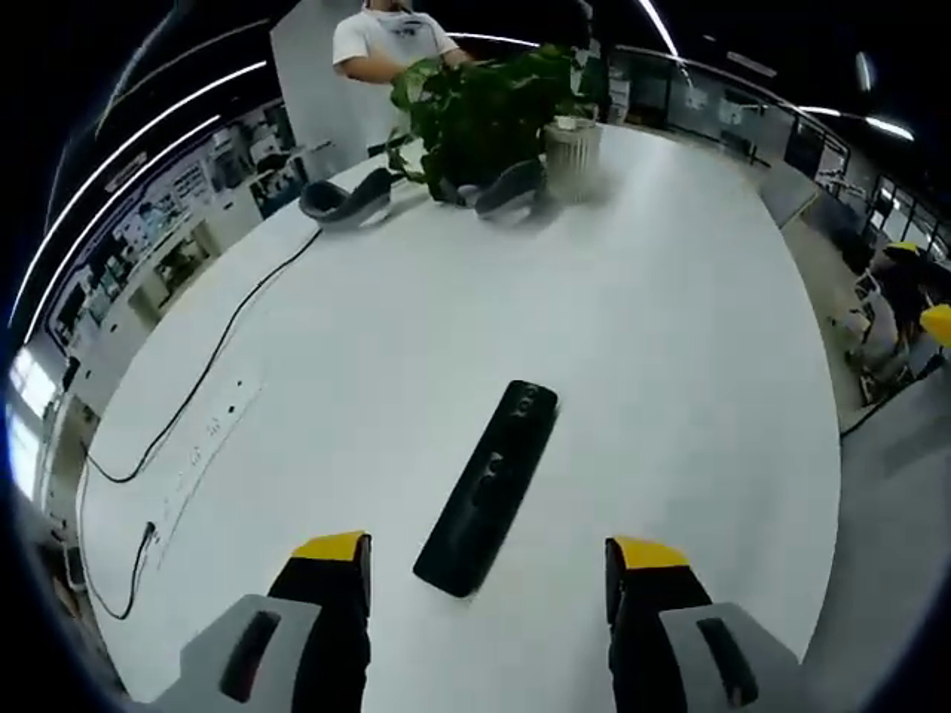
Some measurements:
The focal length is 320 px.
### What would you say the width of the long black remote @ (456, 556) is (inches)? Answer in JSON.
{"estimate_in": 1.6}

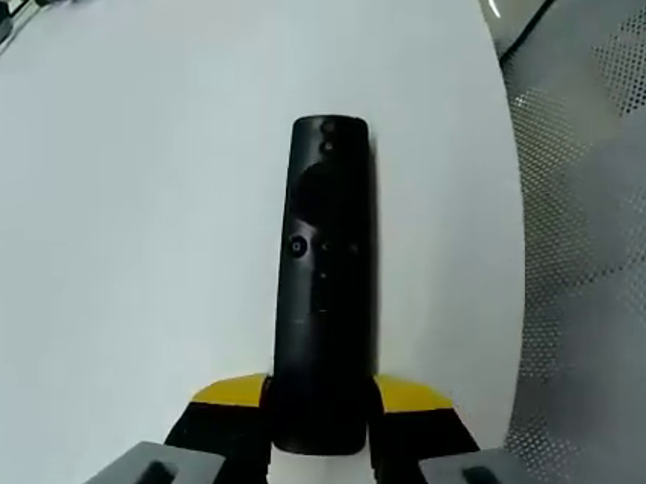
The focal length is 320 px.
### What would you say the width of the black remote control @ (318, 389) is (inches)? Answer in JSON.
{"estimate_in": 1.4}

